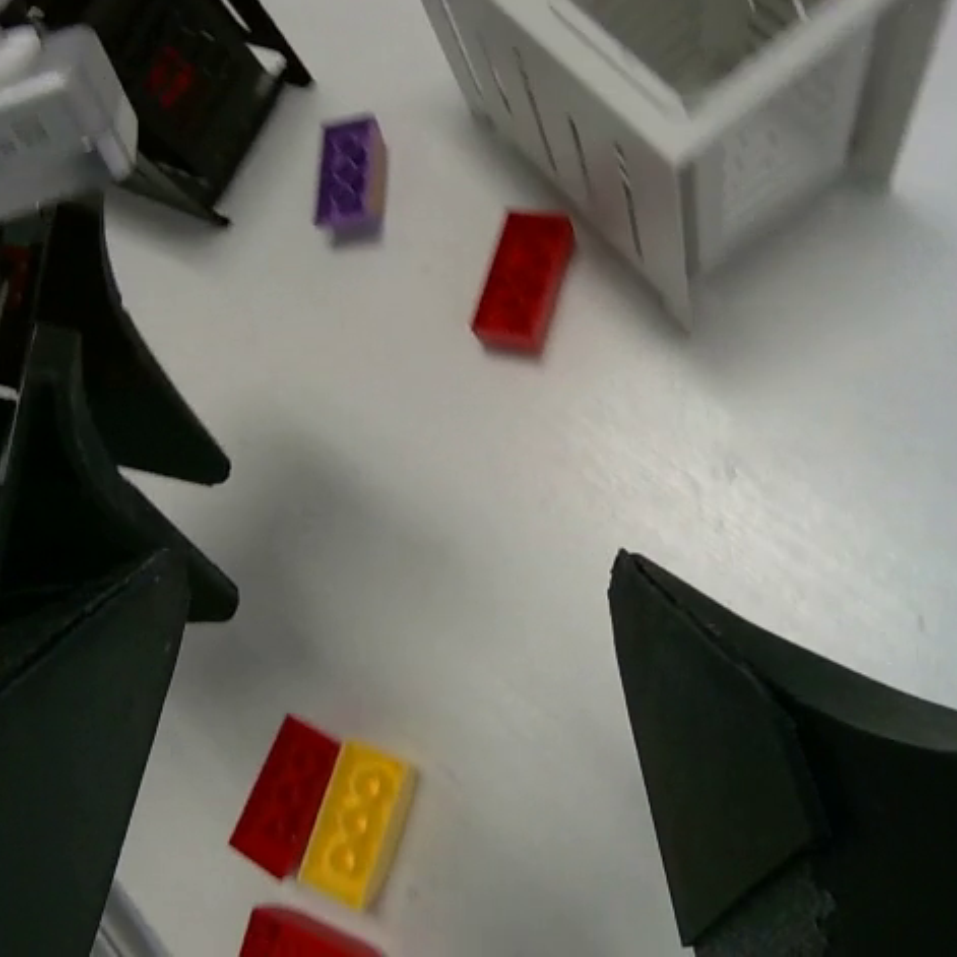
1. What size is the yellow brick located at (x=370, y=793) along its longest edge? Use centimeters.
6.2
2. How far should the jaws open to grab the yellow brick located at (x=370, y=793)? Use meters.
0.036
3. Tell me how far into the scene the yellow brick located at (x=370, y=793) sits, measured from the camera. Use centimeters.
34.1
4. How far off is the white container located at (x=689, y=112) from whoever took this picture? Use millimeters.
247
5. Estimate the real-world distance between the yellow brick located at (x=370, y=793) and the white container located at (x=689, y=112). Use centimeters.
28.7
